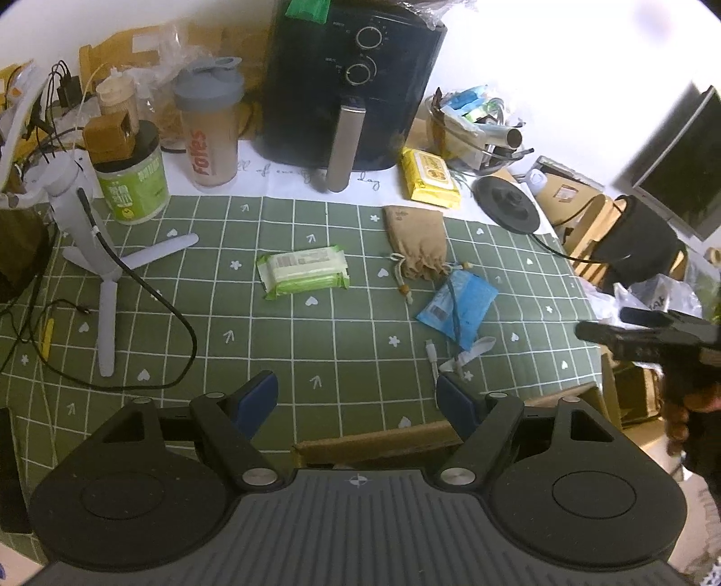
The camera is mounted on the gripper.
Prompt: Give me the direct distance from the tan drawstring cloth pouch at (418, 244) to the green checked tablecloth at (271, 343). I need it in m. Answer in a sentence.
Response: Between the tan drawstring cloth pouch at (418, 244) and the green checked tablecloth at (271, 343), the distance is 0.241 metres.

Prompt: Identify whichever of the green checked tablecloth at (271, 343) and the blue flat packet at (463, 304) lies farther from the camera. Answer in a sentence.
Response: When the green checked tablecloth at (271, 343) and the blue flat packet at (463, 304) are compared by camera distance, the farther is the blue flat packet.

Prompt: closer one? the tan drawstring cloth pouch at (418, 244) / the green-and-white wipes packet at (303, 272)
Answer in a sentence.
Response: Comparing how far the tan drawstring cloth pouch at (418, 244) and the green-and-white wipes packet at (303, 272) are from the camera, the nearer is the green-and-white wipes packet.

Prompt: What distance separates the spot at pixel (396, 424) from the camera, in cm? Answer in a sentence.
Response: From the viewpoint of this photo, the spot at pixel (396, 424) is 35.1 centimetres away.

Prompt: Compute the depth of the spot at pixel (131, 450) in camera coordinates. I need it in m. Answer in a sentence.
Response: Measured from the camera, the spot at pixel (131, 450) is 0.061 metres away.

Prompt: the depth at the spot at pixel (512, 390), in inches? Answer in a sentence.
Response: The spot at pixel (512, 390) has a depth from the camera of 16.0 inches.

